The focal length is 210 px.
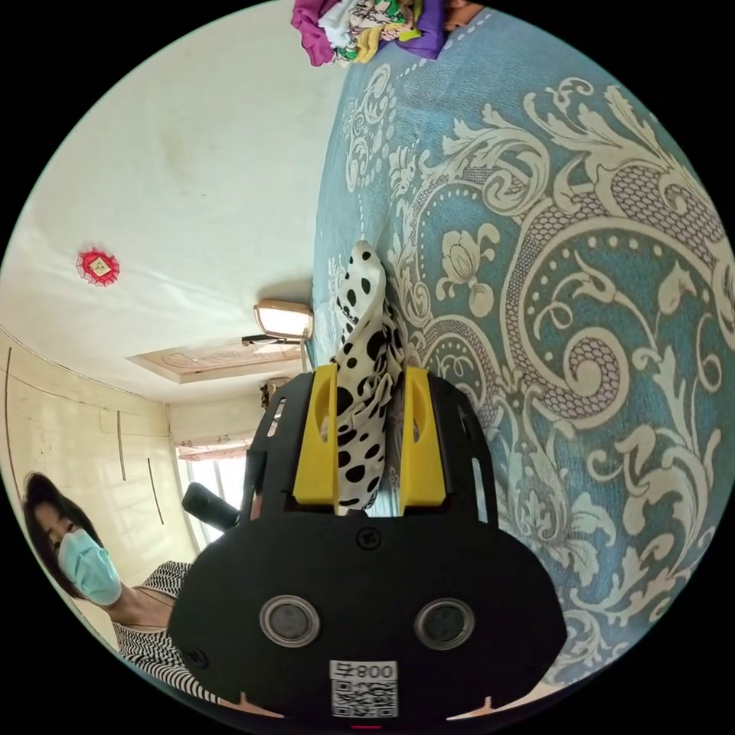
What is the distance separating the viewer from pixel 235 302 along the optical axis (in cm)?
136.5

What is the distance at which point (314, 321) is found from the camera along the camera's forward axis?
1591mm

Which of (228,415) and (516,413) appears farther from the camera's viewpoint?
(228,415)

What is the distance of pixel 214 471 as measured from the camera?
3918mm

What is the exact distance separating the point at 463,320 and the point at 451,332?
0.059ft

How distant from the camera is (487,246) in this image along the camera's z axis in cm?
11.7

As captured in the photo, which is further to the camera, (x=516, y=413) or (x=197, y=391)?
(x=197, y=391)

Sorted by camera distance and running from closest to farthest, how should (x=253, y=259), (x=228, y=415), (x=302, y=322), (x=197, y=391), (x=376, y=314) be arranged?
(x=376, y=314), (x=253, y=259), (x=302, y=322), (x=197, y=391), (x=228, y=415)

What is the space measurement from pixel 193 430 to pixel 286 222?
4.826 meters

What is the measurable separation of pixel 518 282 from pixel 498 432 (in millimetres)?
100

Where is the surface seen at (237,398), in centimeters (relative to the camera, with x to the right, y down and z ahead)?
(-280.9, 53.0, 404.0)

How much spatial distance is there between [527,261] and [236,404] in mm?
4950

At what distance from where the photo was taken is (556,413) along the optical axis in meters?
0.088

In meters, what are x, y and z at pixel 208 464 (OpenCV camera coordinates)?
(-3.768, 2.118, 3.905)

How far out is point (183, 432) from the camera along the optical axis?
354.3cm

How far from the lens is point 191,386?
2920 mm

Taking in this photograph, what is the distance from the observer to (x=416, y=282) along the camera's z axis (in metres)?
0.209

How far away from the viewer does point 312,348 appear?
1916mm

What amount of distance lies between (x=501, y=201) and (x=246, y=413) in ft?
15.988

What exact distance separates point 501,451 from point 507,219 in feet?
0.498

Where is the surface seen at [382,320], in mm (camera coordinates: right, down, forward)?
(16, -68, 268)

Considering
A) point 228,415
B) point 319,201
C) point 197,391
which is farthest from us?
point 228,415

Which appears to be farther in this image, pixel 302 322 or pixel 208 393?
pixel 208 393
